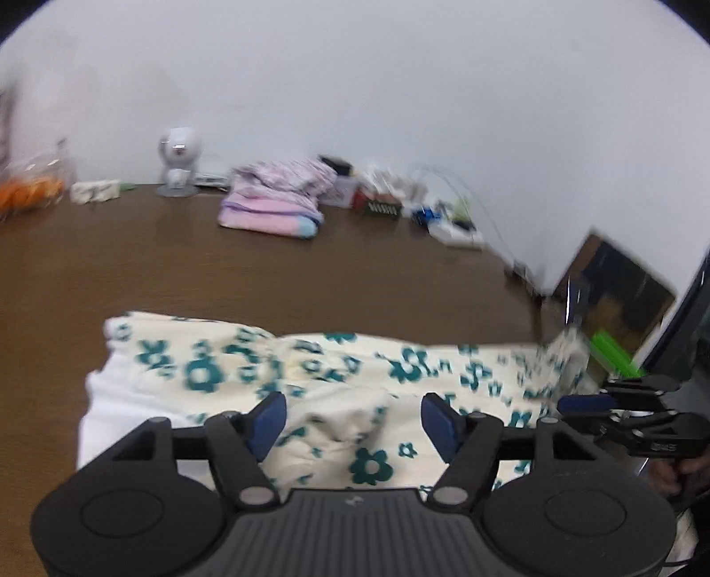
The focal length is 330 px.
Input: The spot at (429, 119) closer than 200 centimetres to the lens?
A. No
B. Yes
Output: B
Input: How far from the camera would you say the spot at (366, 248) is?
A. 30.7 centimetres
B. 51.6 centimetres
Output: B
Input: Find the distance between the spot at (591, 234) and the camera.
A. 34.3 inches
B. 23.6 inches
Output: A
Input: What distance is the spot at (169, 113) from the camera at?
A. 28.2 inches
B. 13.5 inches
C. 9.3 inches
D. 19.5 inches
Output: D
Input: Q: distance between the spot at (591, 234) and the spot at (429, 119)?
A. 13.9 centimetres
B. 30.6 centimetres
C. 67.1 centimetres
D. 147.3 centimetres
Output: C
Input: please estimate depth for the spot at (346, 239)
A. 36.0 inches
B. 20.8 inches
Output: B
